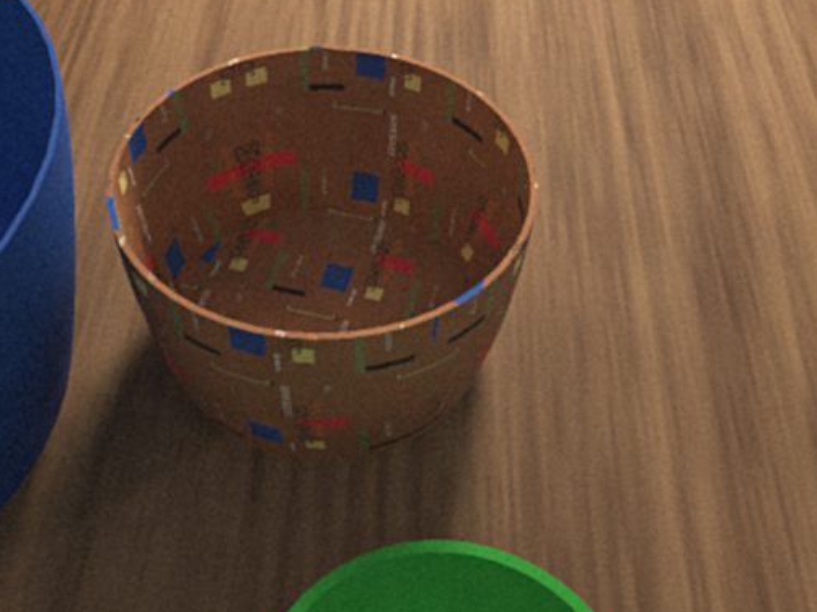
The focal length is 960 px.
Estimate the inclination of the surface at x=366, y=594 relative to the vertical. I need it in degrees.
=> 36°.
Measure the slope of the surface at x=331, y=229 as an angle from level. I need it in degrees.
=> 0°.
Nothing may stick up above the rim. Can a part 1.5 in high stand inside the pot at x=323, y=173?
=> Yes.
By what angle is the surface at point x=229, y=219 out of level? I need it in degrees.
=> 78°.
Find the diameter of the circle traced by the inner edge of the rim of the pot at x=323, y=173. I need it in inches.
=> 4.9 in.
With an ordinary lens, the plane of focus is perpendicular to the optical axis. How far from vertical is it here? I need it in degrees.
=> 49°.
